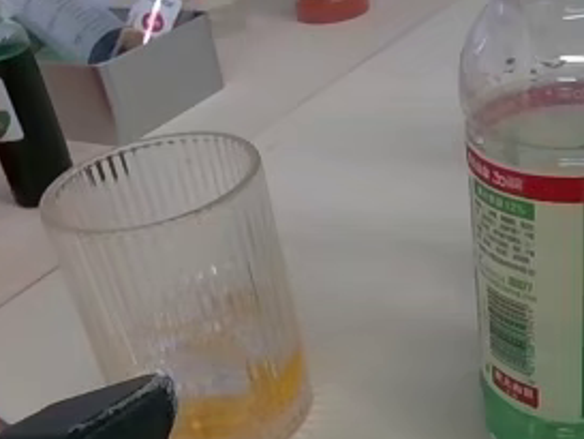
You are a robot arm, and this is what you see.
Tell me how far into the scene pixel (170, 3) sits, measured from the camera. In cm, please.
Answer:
57.9 cm
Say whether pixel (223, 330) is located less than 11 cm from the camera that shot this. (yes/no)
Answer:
no
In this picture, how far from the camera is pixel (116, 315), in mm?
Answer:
256 mm
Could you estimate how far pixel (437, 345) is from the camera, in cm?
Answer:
31.7 cm
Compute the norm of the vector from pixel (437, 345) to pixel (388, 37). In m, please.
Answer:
0.387 m
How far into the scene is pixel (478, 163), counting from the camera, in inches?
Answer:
8.9 in
